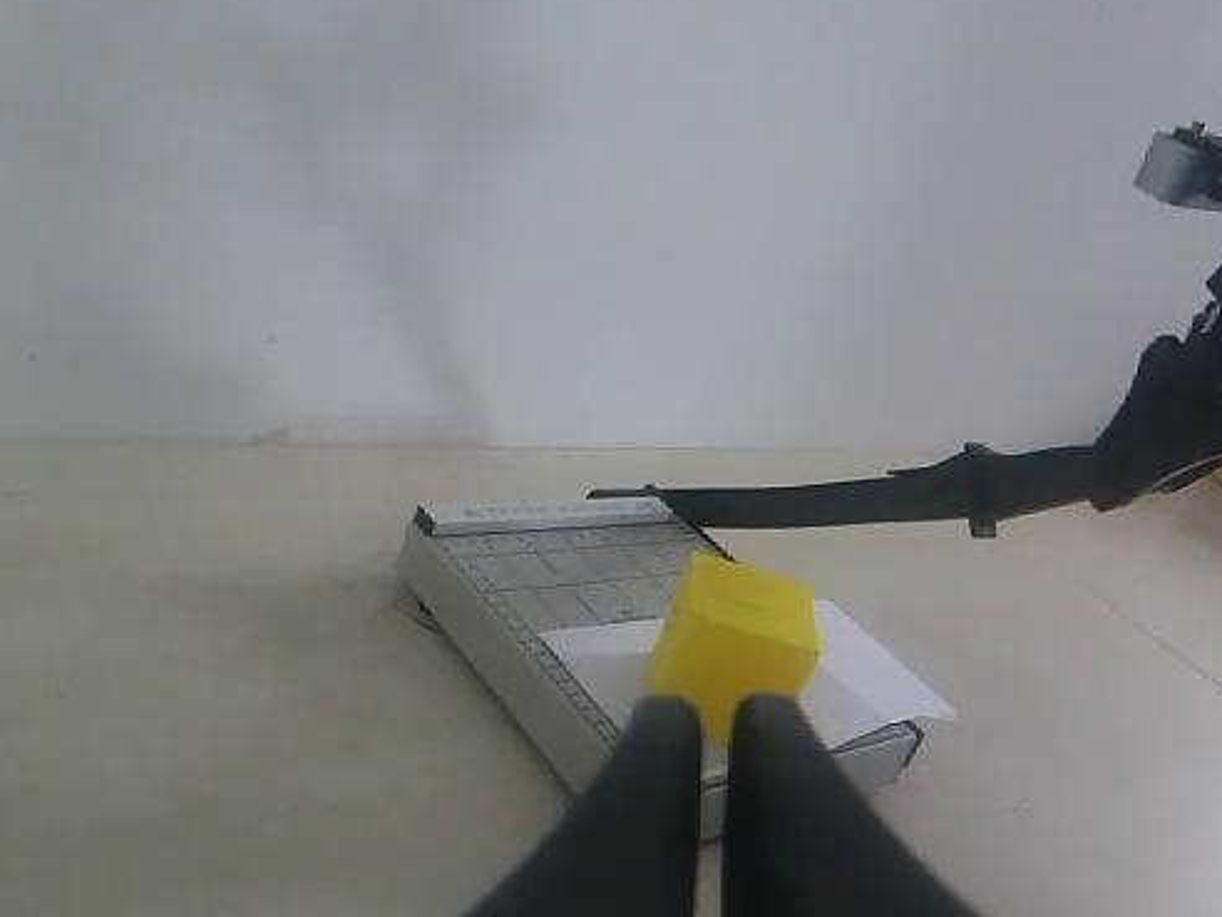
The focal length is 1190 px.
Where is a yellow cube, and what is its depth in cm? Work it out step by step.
Location: (738, 639)
Edge pixels: (707, 733), (768, 572)
Size in pixels = √((768 - 707)² + (733 - 572)²) = 172 px
Actual size ≈ 8.0 cm
Depth = focal length × actual size / size in pixels = 1190 × 8.0 / 172 = 55.3 cm
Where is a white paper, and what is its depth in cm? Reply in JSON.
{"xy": [865, 689], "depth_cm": 62.3}
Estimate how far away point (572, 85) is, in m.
0.692
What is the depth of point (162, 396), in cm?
65.5
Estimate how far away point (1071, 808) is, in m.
0.666
